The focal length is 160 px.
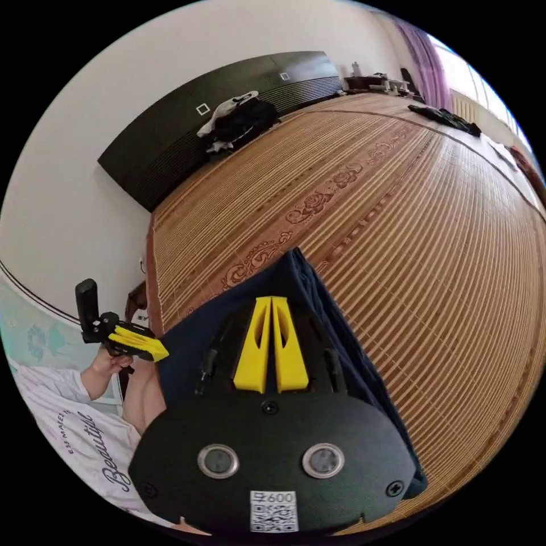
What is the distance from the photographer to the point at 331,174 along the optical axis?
0.977ft

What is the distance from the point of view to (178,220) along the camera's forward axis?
1.648 feet

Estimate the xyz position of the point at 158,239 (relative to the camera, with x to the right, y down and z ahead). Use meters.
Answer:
(-0.440, -0.155, 0.516)

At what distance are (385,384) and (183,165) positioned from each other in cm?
136.0

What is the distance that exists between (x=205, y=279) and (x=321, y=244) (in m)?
0.229

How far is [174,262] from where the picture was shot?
1.288 feet

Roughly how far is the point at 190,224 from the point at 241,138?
0.542 metres

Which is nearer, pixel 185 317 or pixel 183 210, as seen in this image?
pixel 185 317

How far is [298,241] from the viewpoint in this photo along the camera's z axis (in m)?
0.255

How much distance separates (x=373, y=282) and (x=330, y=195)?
18.8 cm

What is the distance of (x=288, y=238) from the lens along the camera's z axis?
0.267 metres

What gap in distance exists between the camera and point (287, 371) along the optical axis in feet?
0.207

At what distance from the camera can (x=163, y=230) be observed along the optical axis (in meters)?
0.535

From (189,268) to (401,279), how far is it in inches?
16.01

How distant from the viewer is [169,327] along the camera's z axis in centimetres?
29.7

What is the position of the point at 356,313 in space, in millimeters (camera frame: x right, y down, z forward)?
(101, 41, 177)

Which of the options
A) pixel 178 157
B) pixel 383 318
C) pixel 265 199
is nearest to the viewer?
pixel 383 318

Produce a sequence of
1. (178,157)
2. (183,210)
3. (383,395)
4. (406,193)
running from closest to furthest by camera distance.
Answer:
(383,395)
(406,193)
(183,210)
(178,157)

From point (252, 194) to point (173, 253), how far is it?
0.284 m

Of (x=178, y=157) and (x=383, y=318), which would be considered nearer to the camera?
(x=383, y=318)

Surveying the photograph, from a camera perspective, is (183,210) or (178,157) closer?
(183,210)

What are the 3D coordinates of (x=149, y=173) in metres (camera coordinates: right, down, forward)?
(-0.834, -0.713, 0.748)

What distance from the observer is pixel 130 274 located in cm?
120.3
